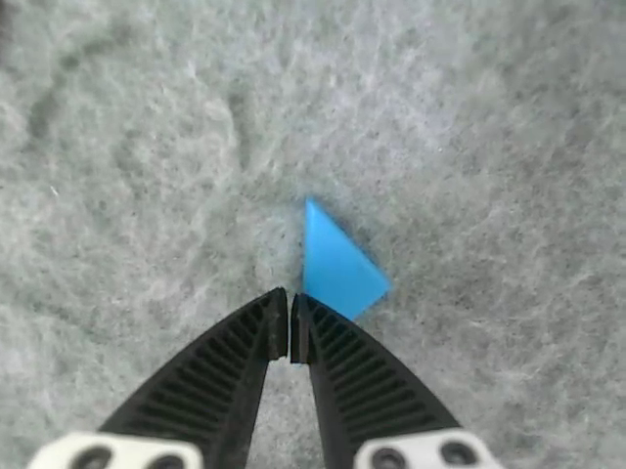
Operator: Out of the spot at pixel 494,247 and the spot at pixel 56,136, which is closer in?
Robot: spot at pixel 56,136
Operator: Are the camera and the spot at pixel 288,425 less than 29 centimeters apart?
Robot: Yep.
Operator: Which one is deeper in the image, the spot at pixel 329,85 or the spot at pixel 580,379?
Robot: spot at pixel 580,379
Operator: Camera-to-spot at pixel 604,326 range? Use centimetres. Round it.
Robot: 14
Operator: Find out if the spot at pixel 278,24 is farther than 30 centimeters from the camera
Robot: Nope.
